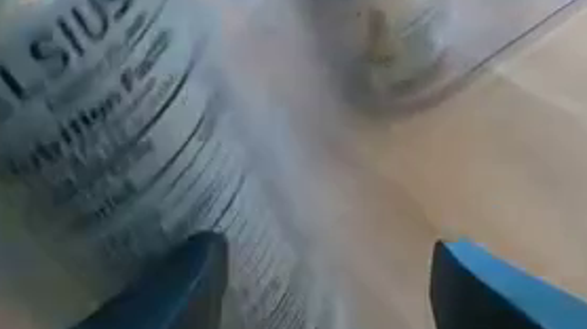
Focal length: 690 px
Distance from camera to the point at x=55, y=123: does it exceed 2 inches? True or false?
true
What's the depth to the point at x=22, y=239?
~10.1 centimeters
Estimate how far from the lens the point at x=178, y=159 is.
~10.2 centimeters
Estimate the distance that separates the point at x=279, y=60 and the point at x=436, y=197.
~12.0 centimeters
